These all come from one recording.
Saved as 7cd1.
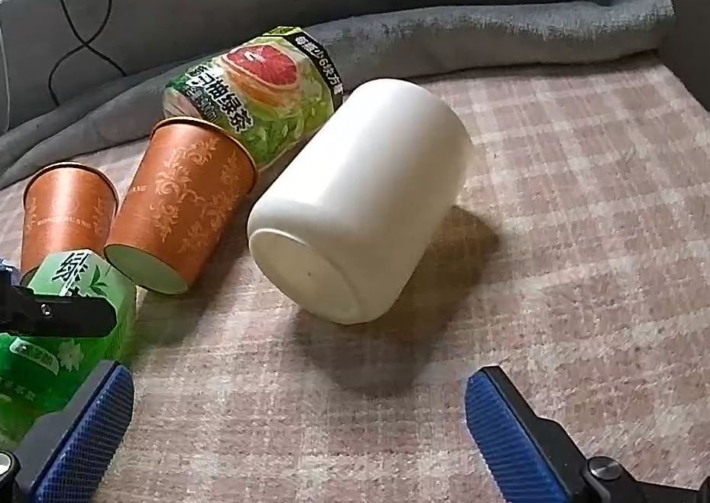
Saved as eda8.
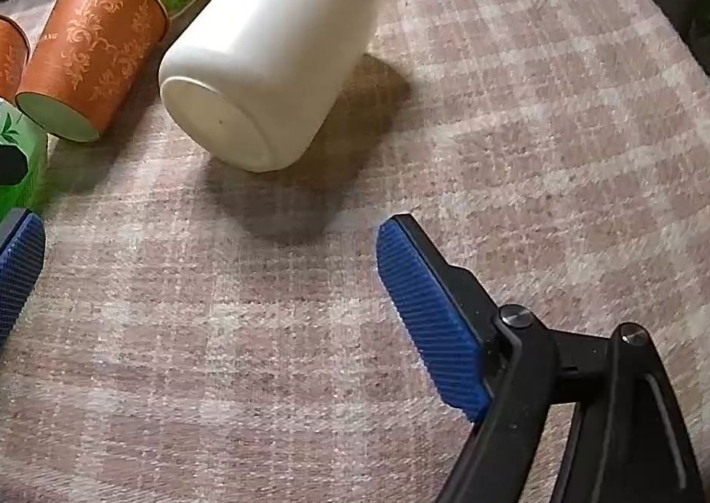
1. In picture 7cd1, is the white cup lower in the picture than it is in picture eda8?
Yes
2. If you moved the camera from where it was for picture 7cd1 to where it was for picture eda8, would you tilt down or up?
Down
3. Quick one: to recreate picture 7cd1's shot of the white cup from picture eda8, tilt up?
Yes
